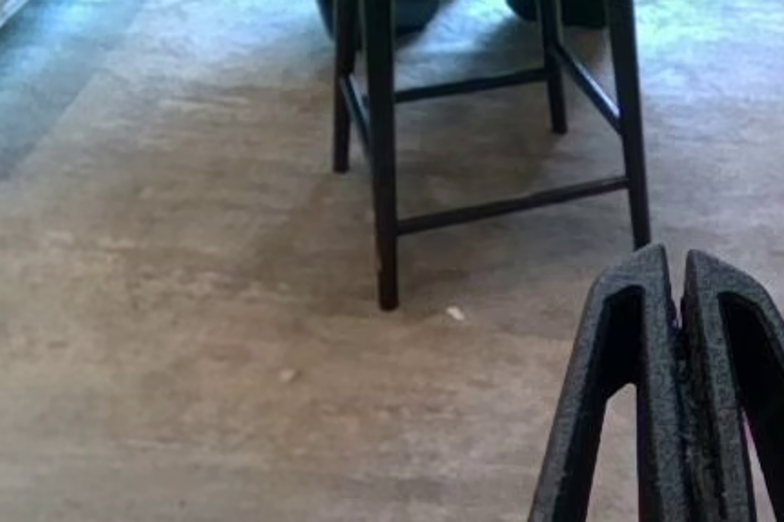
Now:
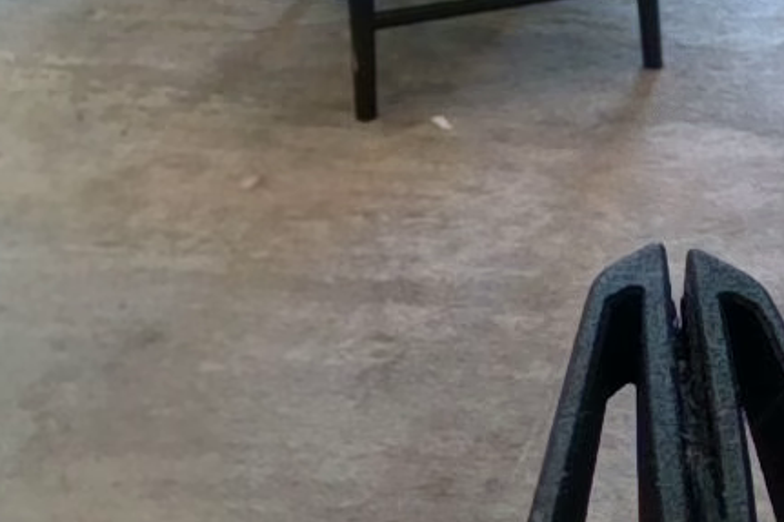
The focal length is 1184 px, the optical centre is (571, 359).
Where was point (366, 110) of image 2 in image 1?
[389, 300]
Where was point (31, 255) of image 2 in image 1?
[101, 451]
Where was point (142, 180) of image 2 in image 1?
[194, 373]
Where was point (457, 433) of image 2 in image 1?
out of view
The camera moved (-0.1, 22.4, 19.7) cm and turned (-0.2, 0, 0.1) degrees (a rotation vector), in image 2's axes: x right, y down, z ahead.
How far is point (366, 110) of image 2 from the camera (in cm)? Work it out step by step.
In image 1: (389, 300)
Lens distortion: small
Without the rotation = (389, 300) rotated by (0.2, 0, -0.1) degrees = (389, 296)
Shift in y = 296 - 110 = 186 px
Pixels from centre = 296 - 359 = -63 px
Depth = (focal length * move down - pixels from centre * move ahead) / shift = (1184 * 22.4 - (-63) * 19.7) / 186 = (26521.6 - (-1241.1)) / 186 = 27762.7 / 186 = 149.3 cm
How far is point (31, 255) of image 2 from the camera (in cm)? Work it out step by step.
In image 1: (101, 451)
Lens distortion: small
Without the rotation = (101, 451) rotated by (0.2, 0, -0.1) degrees = (101, 448)
Shift in y = 448 - 255 = 193 px
Pixels from centre = 448 - 359 = 89 px
Depth = (focal length * move down - pixels from centre * move ahead) / shift = (1184 * 22.4 - 89 * 19.7) / 193 = (26521.6 - 1753.3) / 193 = 24768.3 / 193 = 128.3 cm
